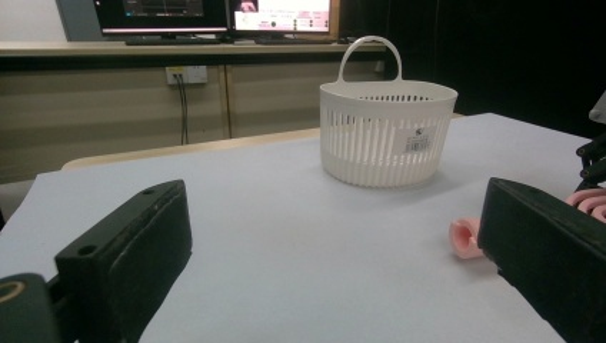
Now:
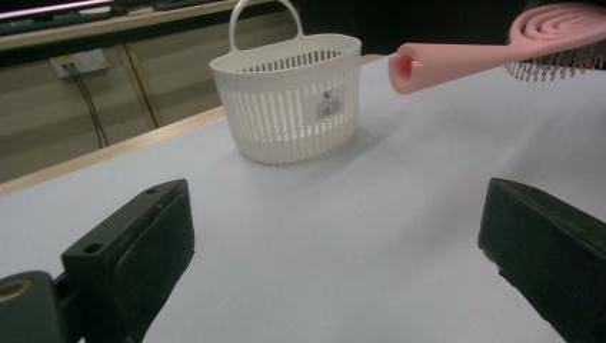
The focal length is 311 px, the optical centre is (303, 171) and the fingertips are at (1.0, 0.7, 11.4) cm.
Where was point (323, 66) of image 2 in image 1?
[422, 105]
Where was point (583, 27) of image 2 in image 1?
out of view
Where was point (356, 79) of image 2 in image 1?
[446, 126]
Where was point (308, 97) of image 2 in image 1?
[401, 130]
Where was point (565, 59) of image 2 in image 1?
out of view
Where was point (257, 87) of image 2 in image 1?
[359, 112]
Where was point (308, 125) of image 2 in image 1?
[395, 155]
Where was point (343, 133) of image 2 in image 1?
[424, 171]
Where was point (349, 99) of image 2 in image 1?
[436, 141]
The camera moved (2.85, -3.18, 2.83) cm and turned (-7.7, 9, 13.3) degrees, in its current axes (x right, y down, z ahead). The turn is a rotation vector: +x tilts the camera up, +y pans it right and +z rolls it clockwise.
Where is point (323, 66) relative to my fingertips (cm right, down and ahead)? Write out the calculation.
In image 1: (422, 105)
Lens distortion: small
Corrected for the turn = (422, 105) rotated by (7.7, -9, -13.3) degrees = (350, 43)
Parallax in x = 350 − 323 = 27 px
Pixels from centre = 350 − 303 = 47 px
Depth = (focal length × move right − pixels from centre × move ahead) / parallax = (311 × 2.85 − 47 × 2.83) / 27 = (886.35 − 133.01) / 27 = 753.34 / 27 = 27.9 cm
Right of the camera = (x − centre x) × depth / focal length = (323 − 303) × 27.9 / 311 = 1.8 cm
Down from the camera = (y − centre y) × depth / focal length = (66 − 171) × 27.9 / 311 = -9.4 cm
Offset = (right, down, depth) − fingertips = (1.8, -9.4, 27.9) − (1.0, 0.7, 11.4) = (0.8, -10.1, 16.5) cm
Between the fingers? no
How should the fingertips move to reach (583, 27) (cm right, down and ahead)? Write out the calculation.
In image 1: out of view, so can't triangulate
Depth ≈ 22.4 cm
Right of the camera = (x − centre x) × depth / focal length = (583 − 303) × 22.4 / 311 = 20.2 cm
Down from the camera = (y − centre y) × depth / focal length = (27 − 171) × 22.4 / 311 = -10.4 cm
Offset = (right, down, depth) − fingertips = (20.2, -10.4, 22.4) − (1.0, 0.7, 11.4) = (19.2, -11.1, 11.0) cm
Between the fingers? no
